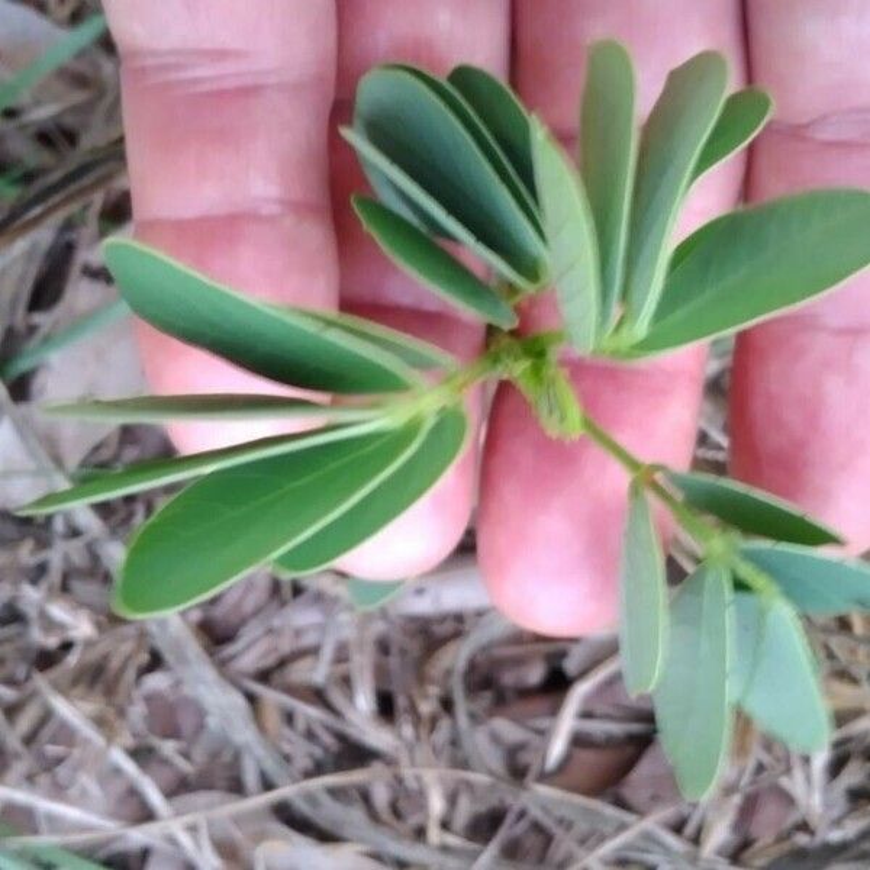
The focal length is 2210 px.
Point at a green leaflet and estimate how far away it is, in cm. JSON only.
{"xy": [181, 469], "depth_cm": 17.3}
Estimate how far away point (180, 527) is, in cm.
17.7
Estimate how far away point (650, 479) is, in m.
0.200
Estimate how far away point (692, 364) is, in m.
0.256
